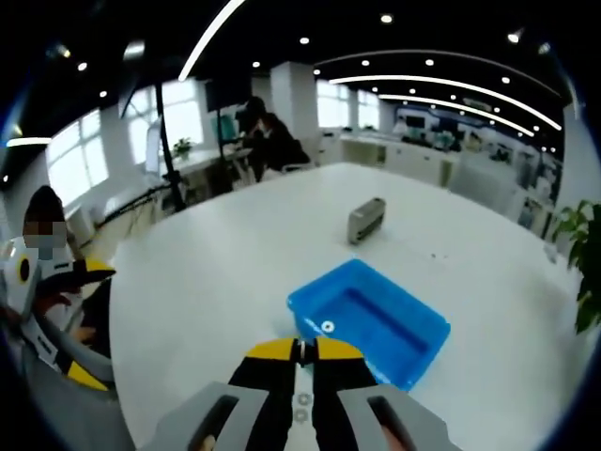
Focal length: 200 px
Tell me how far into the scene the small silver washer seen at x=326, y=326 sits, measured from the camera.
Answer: I'd say 0.245 metres.
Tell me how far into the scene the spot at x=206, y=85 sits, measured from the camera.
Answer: I'd say 1.258 metres.
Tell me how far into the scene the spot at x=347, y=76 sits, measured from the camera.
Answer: I'd say 3.561 metres.
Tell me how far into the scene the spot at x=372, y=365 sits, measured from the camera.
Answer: I'd say 0.191 metres.
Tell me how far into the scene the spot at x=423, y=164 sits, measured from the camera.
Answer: I'd say 1.923 metres.
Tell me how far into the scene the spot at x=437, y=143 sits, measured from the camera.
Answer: I'd say 3.535 metres.
